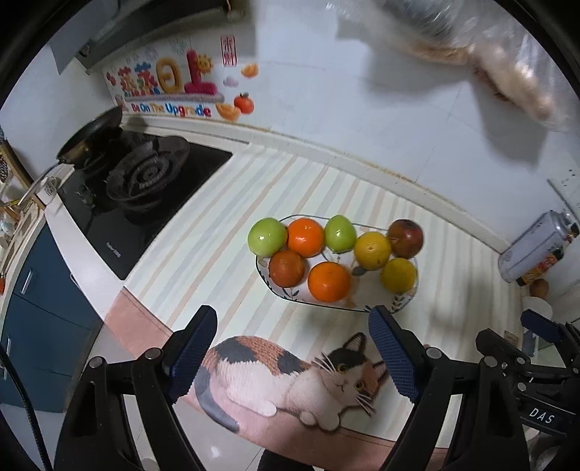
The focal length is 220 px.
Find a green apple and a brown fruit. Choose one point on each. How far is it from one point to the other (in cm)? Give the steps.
Green apple: at (268, 234), depth ≈ 32.5 cm
Brown fruit: at (405, 234), depth ≈ 31.8 cm
Difference across the image ≈ 21.3 cm
Depth difference = 32.5 − 31.8 = 0.7 cm
Straight-line distance = √(difference across the image² + depth difference²) = √(21.3² + 0.7²) = 21.3 cm
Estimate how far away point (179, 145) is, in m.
0.485
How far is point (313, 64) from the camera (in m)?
0.319
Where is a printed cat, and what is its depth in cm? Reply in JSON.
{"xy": [260, 375], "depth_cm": 29.0}
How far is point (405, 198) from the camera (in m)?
0.467
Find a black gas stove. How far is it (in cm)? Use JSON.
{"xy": [127, 192], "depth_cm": 43.8}
